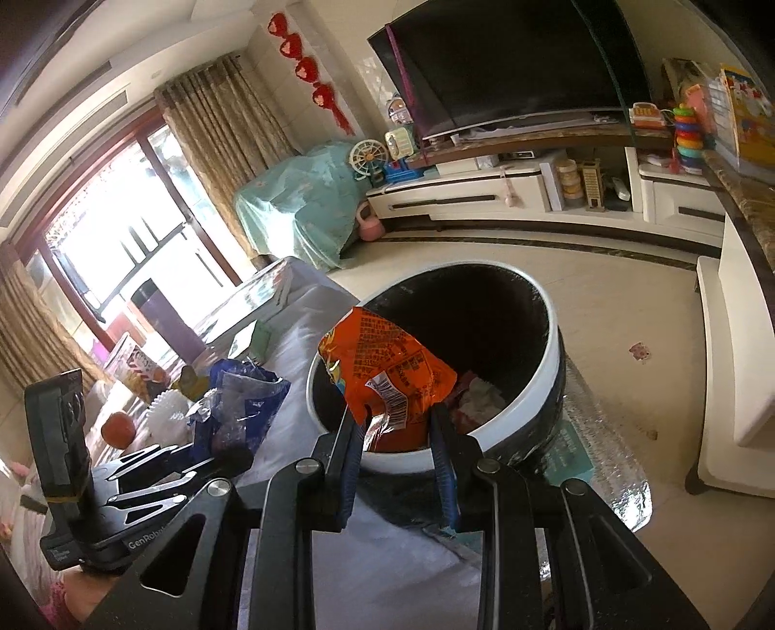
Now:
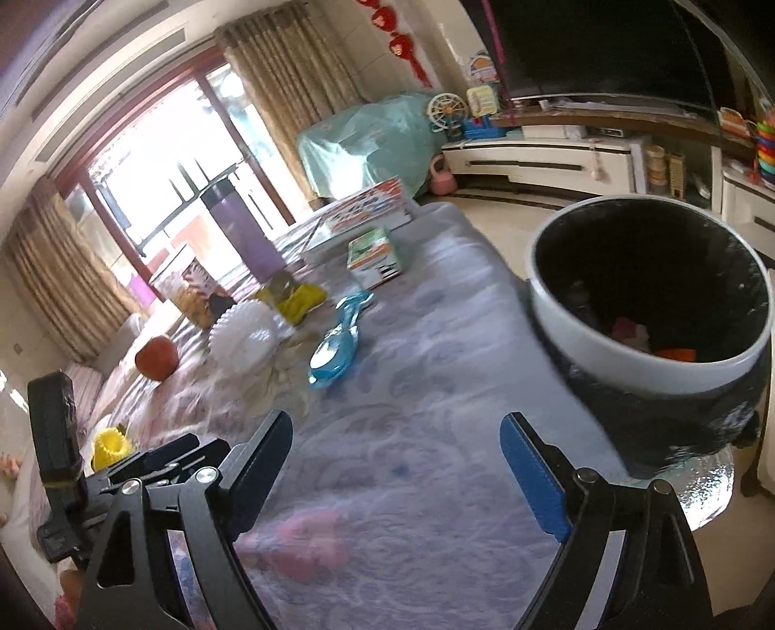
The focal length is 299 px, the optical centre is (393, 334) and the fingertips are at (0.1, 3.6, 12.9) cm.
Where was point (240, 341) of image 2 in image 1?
[164, 422]
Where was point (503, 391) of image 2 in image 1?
[286, 459]
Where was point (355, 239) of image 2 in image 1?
[241, 331]
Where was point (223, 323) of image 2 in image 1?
[152, 409]
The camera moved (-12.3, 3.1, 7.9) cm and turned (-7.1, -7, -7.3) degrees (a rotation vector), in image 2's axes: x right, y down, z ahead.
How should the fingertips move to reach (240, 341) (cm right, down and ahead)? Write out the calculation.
Same point in image 1: (164, 422)
Lens distortion: too large to triangulate
Depth ≈ 26.7 cm
Right of the camera ≈ -15.2 cm
Down from the camera ≈ 0.7 cm
Offset = (right, down, depth) − fingertips = (-15.2, 0.7, 26.7) − (0.1, 3.6, 12.9) = (-15.3, -2.9, 13.8) cm
Between the fingers? no
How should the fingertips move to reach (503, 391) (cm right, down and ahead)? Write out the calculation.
Same point in image 1: (286, 459)
Lens distortion: too large to triangulate
Depth ≈ 14.5 cm
Right of the camera ≈ 5.7 cm
Down from the camera ≈ 2.9 cm
Offset = (right, down, depth) − fingertips = (5.7, 2.9, 14.5) − (0.1, 3.6, 12.9) = (5.6, -0.7, 1.6) cm
Between the fingers? no
